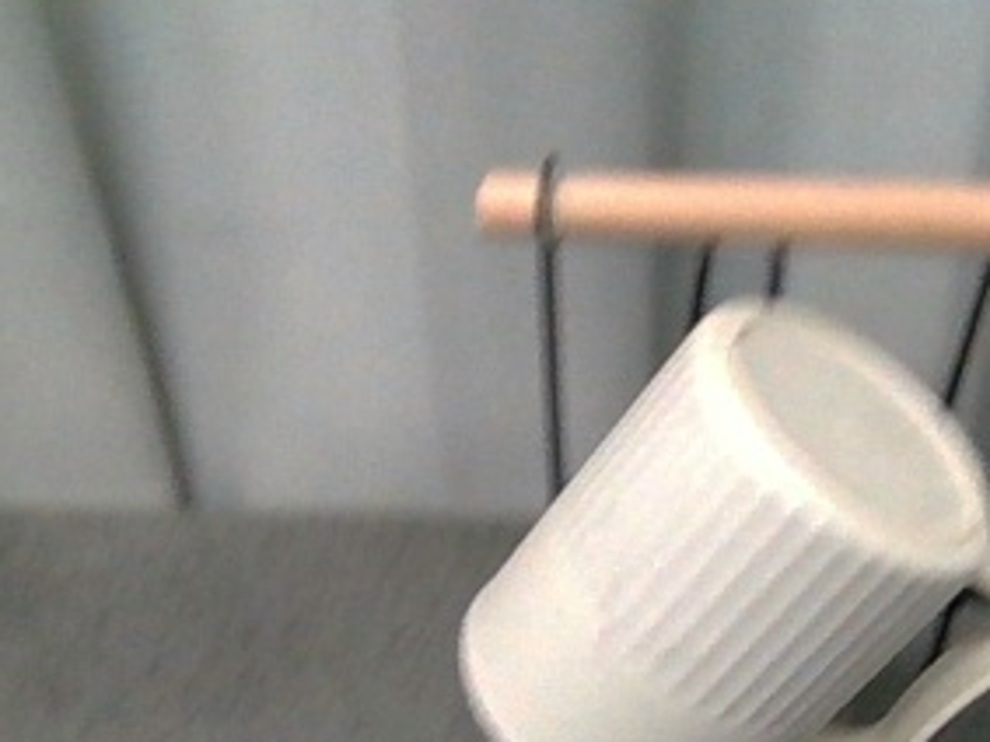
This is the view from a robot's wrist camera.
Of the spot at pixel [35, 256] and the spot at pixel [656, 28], the spot at pixel [656, 28] is higher.
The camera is 318 mm above the work surface.
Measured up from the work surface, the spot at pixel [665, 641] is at 118 mm.
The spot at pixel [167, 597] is 0 mm above the work surface.
